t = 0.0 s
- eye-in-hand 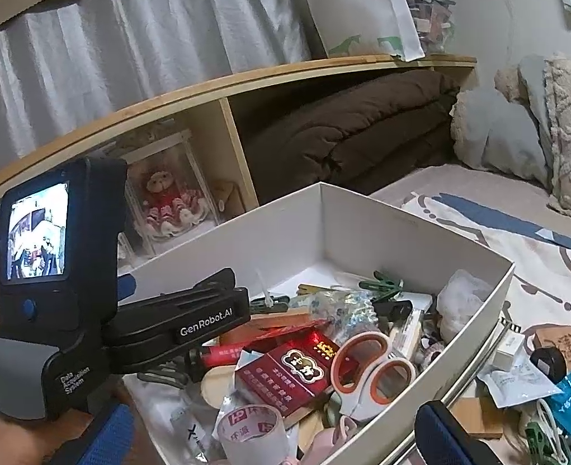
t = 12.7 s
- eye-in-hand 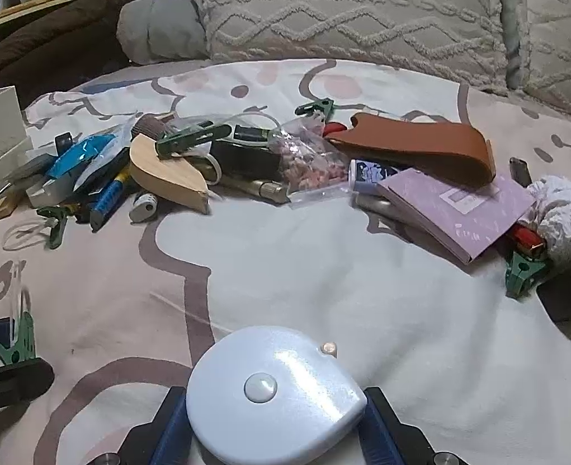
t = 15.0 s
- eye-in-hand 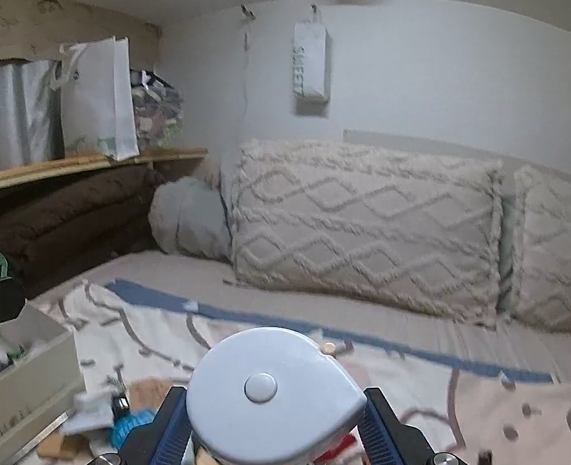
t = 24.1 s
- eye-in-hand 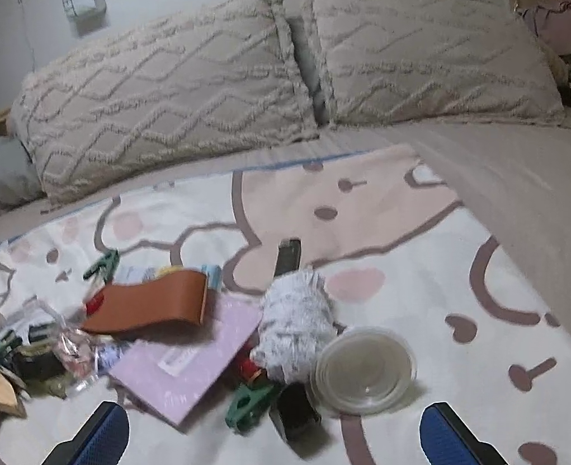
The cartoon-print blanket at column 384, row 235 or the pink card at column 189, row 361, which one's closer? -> The pink card.
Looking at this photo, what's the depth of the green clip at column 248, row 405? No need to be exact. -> Roughly 17 centimeters.
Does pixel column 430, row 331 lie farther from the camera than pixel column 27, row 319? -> No.
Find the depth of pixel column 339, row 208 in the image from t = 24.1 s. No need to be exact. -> Roughly 37 centimeters.
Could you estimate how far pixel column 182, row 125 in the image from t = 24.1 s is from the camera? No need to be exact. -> Roughly 68 centimeters.
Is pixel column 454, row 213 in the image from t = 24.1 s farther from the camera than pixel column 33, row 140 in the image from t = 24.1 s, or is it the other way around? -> Pixel column 33, row 140 in the image from t = 24.1 s.
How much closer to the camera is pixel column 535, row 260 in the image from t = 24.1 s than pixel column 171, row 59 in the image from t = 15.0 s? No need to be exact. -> 111 centimeters.
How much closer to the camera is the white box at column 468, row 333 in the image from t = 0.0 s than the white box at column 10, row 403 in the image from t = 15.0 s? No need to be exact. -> 3 centimeters.
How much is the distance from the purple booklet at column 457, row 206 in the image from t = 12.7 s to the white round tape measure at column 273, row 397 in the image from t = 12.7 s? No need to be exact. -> Roughly 14 centimeters.
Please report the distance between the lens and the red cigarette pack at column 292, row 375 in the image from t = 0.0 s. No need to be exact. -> Roughly 24 centimeters.
